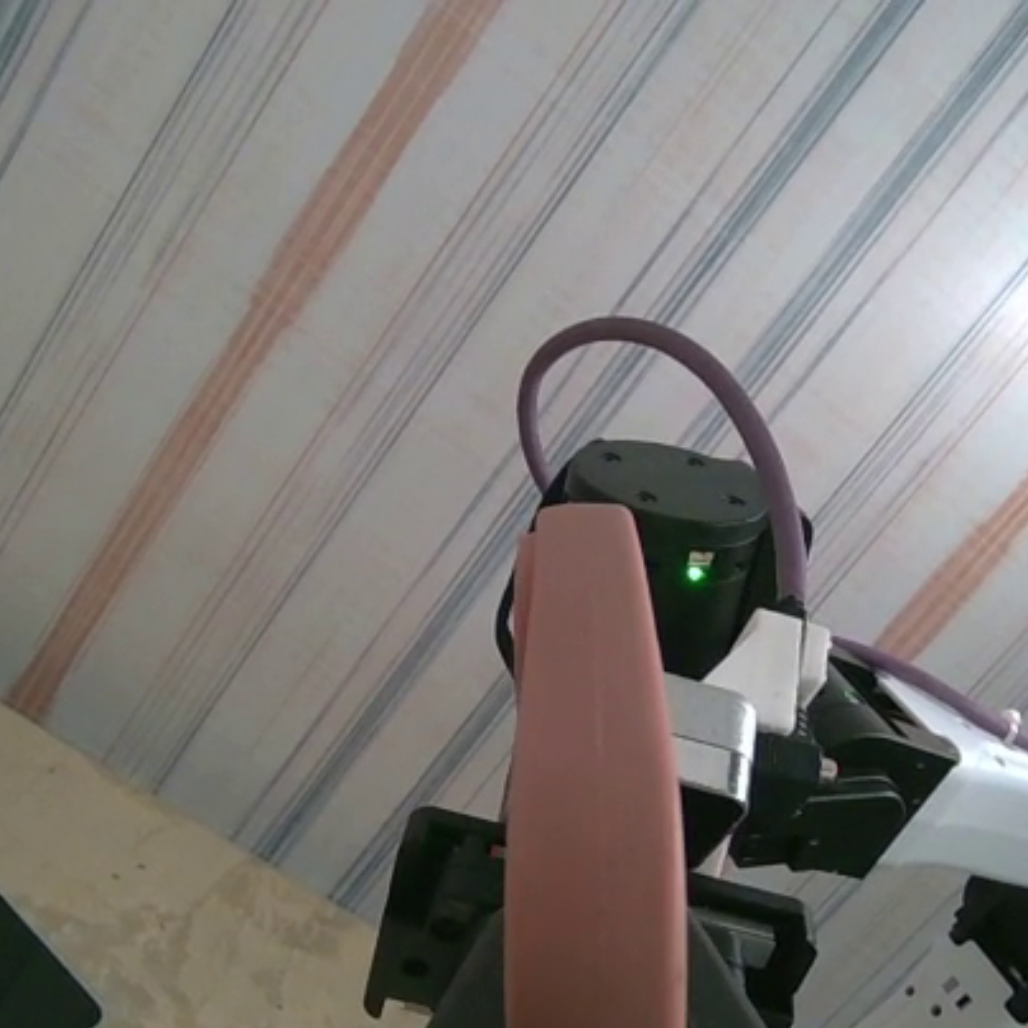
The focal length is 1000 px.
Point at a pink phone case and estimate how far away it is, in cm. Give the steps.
Location: (589, 815)
Edge pixels: (505, 863), (683, 863)
Size in pixels = 683 - 505 = 178 px
Real size ≈ 1.2 cm
Depth = focal length · real size / size in pixels = 1000 · 1.2 / 178 = 6.7 cm
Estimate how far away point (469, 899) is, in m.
0.227
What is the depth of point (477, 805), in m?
0.813
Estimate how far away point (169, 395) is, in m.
0.708
